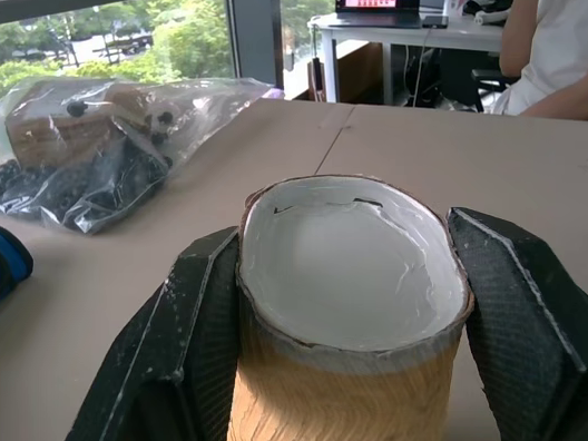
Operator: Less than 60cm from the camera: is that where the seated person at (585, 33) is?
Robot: no
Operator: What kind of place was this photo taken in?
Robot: It looks like an office or workroom with large windows, seen from over a plain tabletop.
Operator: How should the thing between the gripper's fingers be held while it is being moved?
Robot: Keep it upright with a steady, gentle grip.
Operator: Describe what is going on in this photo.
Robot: A gripper with two dark, ridged fingers is holding a round object with a white top and a tan, wood-like side above a table. A clear plastic bag with dark and brown items inside lies on the table to the left, near a window with greenery outside. In the background, a person in a white top sits near a white desk with a laptop on it.
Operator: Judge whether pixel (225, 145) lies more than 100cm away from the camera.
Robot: no
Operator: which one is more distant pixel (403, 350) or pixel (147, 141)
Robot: pixel (147, 141)
